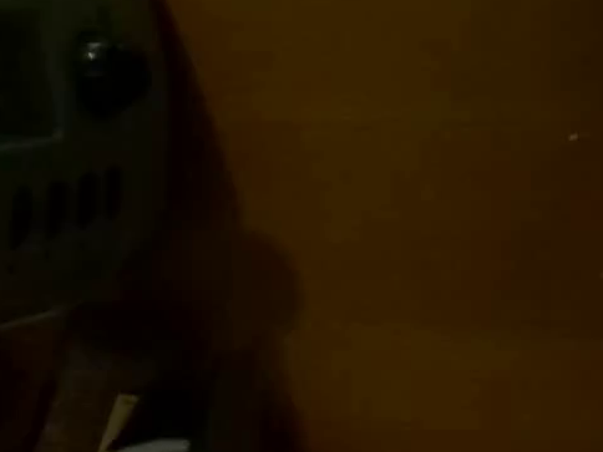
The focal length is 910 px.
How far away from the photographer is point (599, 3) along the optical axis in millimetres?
292

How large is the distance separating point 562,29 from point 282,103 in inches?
3.87

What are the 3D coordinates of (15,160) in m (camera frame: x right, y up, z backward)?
(-0.073, 0.017, -0.238)

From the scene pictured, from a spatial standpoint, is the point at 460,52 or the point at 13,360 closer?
the point at 460,52

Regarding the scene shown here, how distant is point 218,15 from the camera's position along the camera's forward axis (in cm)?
32.6

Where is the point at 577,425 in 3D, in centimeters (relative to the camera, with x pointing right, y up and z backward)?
(9.9, -7.1, -32.0)

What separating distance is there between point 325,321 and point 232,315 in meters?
0.04

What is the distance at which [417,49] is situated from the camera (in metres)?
0.31

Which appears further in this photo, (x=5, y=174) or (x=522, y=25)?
(x=522, y=25)

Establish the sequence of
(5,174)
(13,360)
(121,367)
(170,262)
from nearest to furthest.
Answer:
(5,174)
(121,367)
(170,262)
(13,360)

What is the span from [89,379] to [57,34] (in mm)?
126

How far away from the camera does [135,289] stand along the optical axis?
35.6 cm

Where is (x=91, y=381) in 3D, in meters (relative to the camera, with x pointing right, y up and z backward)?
(-0.074, -0.055, -0.324)

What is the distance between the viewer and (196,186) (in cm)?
34.1

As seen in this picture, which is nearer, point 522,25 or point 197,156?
point 522,25

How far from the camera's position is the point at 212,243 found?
344 mm

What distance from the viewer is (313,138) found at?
326mm

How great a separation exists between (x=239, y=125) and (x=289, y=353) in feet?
0.29

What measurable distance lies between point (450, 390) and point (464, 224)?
6.2cm

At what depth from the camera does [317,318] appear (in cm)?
33.9

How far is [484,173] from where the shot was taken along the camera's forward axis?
1.024ft

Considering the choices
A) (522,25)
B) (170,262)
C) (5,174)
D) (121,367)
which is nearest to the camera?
(5,174)

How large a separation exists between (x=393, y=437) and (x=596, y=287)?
9.4cm
